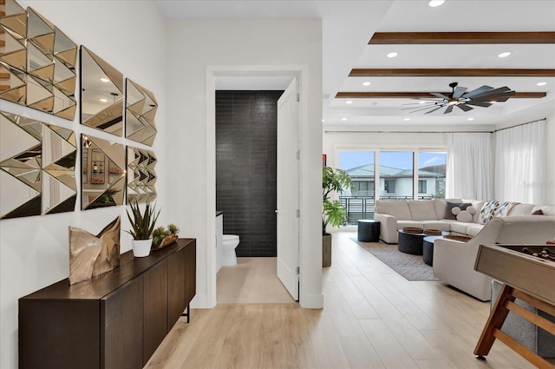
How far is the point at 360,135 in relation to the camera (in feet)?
27.0

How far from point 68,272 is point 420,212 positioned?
22.3 ft

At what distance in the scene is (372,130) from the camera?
8164 millimetres

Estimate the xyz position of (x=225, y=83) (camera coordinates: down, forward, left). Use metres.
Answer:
(-1.53, 4.86, 0.78)

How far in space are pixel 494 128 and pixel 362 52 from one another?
623cm

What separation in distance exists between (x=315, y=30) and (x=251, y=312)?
8.91 feet

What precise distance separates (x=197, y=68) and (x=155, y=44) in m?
0.41

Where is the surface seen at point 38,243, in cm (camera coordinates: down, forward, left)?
(27, 146, 109)

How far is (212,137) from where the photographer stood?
3.09 metres

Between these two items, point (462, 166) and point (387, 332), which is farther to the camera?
point (462, 166)

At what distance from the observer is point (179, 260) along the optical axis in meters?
2.34

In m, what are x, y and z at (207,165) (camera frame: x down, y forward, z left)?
(-0.18, 3.07, 0.67)

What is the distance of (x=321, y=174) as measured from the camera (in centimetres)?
311

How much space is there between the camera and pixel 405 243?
18.0 ft

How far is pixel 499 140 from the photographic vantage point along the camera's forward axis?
784 centimetres

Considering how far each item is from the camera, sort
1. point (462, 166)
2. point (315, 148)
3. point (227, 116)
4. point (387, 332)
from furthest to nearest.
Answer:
1. point (462, 166)
2. point (227, 116)
3. point (315, 148)
4. point (387, 332)

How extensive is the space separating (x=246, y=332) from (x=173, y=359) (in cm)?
60

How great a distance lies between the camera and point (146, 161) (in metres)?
2.59

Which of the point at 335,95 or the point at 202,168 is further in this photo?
the point at 335,95

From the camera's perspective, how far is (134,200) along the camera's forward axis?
2375mm

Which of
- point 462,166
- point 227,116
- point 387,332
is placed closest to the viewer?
point 387,332

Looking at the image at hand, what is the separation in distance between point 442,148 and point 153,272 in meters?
8.26
